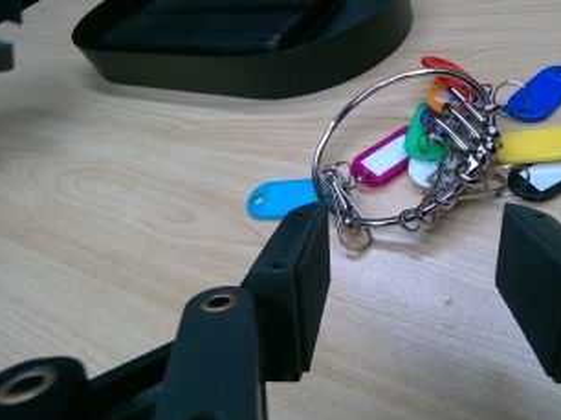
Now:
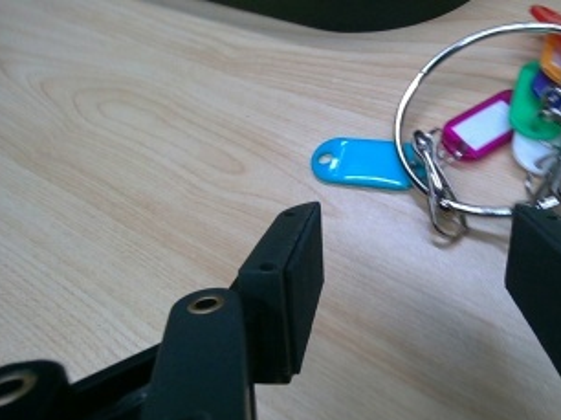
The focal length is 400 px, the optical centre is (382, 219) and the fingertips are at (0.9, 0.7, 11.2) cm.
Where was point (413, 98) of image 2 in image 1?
[329, 142]
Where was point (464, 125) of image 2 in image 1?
[371, 158]
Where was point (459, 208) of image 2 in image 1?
[361, 222]
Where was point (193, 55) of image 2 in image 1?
[156, 133]
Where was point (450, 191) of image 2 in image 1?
[355, 211]
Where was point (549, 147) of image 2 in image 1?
[436, 165]
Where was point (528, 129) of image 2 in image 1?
[419, 152]
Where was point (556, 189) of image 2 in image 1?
[437, 196]
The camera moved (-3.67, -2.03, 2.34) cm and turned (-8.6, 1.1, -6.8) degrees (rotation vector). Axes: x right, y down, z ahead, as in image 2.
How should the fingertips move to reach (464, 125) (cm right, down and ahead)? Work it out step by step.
Same point in image 1: (371, 158)
Lens distortion: small
With the camera's turn undone = (371, 158) rotated by (8.6, -1.1, 6.8) degrees = (374, 93)
Disparity in x = 374 - 464 = -90 px
Pixels from centre = 374 - 382 = -8 px
Depth = (focal length × move right - pixels from centre × move ahead) / disparity = (400 × (-3.67) - (-8) × 2.34) / (-90) = (-1468 - (-18.72)) / (-90) = -1449.28 / (-90) = 16.1 cm
Right of the camera = (x - centre x) × depth / focal length = (464 - 382) × 16.1 / 400 = 3.3 cm
Down from the camera = (y - centre y) × depth / focal length = (125 - 219) × 16.1 / 400 = -3.8 cm
Offset = (right, down, depth) - fingertips = (3.3, -3.8, 16.1) - (0.9, 0.7, 11.2) = (2.4, -4.5, 4.9) cm
Between the fingers? no
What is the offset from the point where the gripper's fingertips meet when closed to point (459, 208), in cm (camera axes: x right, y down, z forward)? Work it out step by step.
Same point in image 1: (361, 222)
Lens distortion: small
With the camera's turn undone = (361, 222) rotated by (8.6, -1.1, 6.8) degrees = (356, 159)
Disparity in x = 356 - 459 = -103 px
Pixels from centre = 356 - 382 = -26 px
Depth = (focal length × move right - pixels from centre × move ahead) / disparity = (400 × (-3.67) - (-26) × 2.34) / (-103) = (-1468 - (-60.84)) / (-103) = -1407.16 / (-103) = 13.7 cm
Right of the camera = (x - centre x) × depth / focal length = (459 - 382) × 13.7 / 400 = 2.6 cm
Down from the camera = (y - centre y) × depth / focal length = (208 - 219) × 13.7 / 400 = -0.4 cm
Offset = (right, down, depth) - fingertips = (2.6, -0.4, 13.7) - (0.9, 0.7, 11.2) = (1.7, -1.1, 2.5) cm
Between the fingers? no
